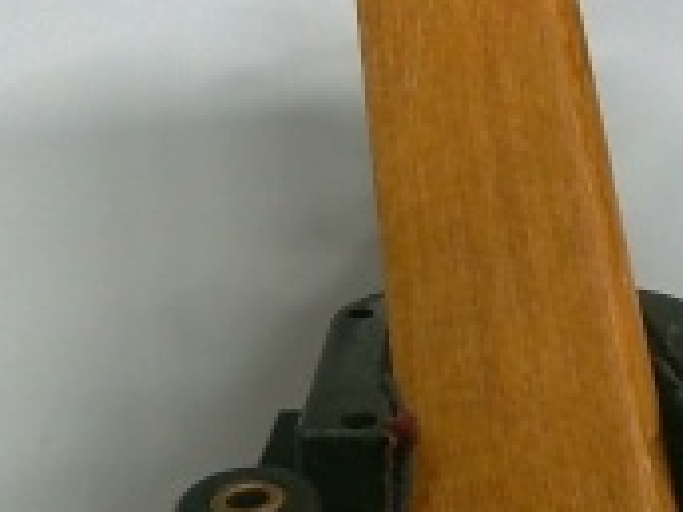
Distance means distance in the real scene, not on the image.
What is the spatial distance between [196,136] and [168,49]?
3.6cm

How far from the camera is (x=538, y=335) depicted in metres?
0.081

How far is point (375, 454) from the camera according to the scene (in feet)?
0.252

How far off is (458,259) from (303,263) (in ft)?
0.450

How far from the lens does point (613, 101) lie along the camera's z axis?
0.294m

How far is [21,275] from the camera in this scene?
8.04 inches

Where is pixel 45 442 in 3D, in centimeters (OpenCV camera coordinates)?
(-5.9, 3.8, 17.9)

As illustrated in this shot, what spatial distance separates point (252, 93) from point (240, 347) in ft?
0.293

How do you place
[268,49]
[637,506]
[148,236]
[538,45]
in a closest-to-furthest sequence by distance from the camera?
[637,506] < [538,45] < [148,236] < [268,49]

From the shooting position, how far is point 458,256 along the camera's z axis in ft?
0.282

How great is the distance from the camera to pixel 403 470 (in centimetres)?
7.8

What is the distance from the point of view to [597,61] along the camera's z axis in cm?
30.7

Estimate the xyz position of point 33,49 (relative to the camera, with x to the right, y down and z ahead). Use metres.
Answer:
(-0.084, -0.056, 0.254)

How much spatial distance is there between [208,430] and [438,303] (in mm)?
114

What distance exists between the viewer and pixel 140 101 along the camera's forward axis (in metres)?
0.249

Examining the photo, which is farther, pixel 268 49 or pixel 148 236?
pixel 268 49

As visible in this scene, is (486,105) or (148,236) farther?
(148,236)

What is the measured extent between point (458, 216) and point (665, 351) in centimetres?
2.7

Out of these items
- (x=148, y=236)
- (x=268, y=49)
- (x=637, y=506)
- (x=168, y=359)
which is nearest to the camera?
(x=637, y=506)

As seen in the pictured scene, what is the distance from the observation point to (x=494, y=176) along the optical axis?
0.291ft

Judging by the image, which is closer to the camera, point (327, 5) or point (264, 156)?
point (264, 156)

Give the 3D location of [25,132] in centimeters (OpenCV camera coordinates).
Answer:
(-7.9, -3.1, 23.4)

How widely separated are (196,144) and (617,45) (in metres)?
0.166
